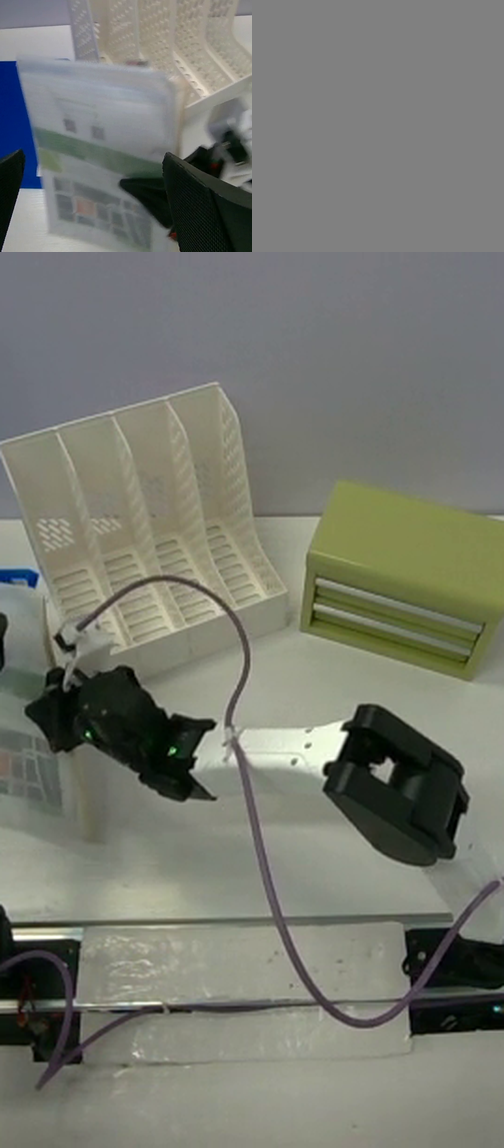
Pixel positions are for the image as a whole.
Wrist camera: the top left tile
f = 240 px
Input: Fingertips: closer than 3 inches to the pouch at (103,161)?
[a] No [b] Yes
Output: a
